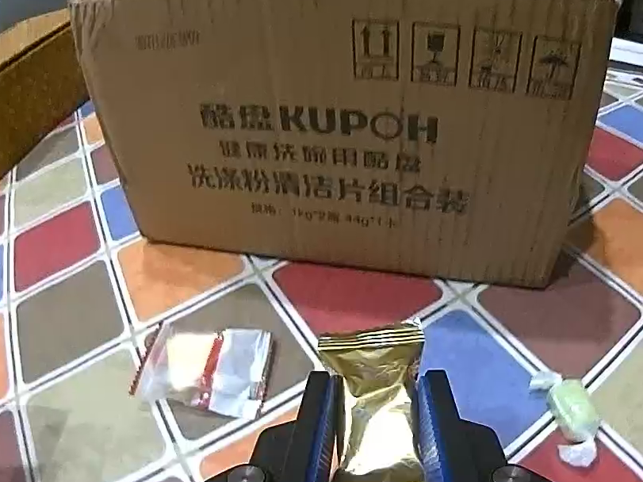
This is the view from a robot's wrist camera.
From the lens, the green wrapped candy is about 182 millimetres away.
